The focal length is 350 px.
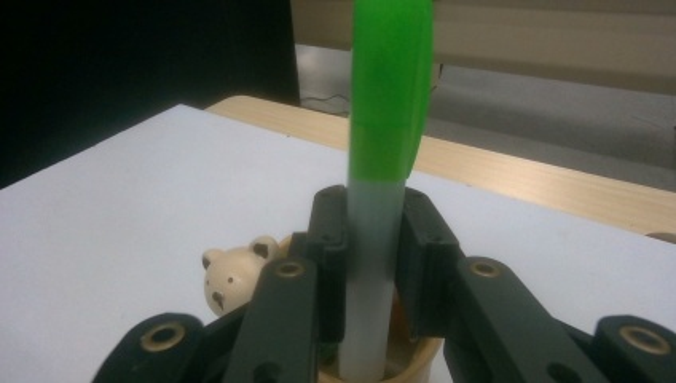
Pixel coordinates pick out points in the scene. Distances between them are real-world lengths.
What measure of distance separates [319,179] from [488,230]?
14.8 cm

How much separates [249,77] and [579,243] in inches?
39.74

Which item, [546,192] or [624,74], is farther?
[624,74]

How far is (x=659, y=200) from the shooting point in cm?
29.6

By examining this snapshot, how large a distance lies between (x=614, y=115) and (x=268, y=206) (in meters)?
2.087

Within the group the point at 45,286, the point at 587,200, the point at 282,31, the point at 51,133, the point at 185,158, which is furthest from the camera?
the point at 282,31

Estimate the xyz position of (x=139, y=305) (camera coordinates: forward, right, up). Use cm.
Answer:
(22.3, -12.8, -7.4)

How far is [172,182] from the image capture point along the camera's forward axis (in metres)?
0.328

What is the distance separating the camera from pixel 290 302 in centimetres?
6.0

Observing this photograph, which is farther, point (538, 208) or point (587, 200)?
point (587, 200)

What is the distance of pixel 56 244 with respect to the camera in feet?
0.888

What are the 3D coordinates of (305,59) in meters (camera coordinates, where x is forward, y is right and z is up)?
(2.388, -0.220, 0.908)

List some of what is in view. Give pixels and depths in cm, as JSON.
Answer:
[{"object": "cup", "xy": [415, 363], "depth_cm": 8.9}, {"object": "bear", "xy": [230, 280], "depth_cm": 8.9}]

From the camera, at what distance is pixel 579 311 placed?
0.199m

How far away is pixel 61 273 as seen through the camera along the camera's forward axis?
247 mm

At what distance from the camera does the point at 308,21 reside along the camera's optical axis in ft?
5.467

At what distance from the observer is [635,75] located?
1.201 meters

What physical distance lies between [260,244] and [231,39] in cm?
103.3
